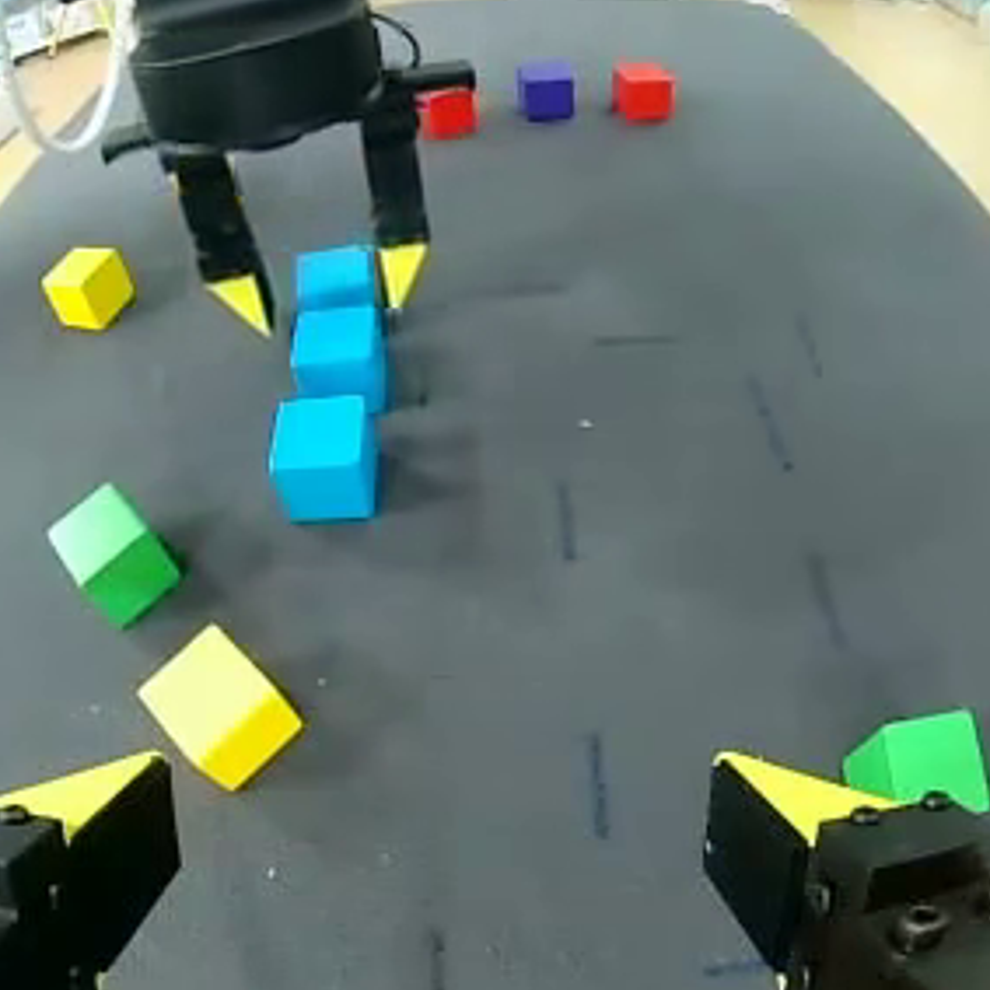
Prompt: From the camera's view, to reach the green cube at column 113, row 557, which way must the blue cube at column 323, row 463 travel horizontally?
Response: Left.

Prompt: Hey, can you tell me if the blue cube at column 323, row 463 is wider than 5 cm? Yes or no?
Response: No.

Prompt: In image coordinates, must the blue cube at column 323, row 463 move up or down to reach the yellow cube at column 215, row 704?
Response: Down.

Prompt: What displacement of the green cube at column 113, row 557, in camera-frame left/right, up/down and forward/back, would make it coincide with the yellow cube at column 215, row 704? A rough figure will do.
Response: Right 4 cm, down 4 cm, back 3 cm.

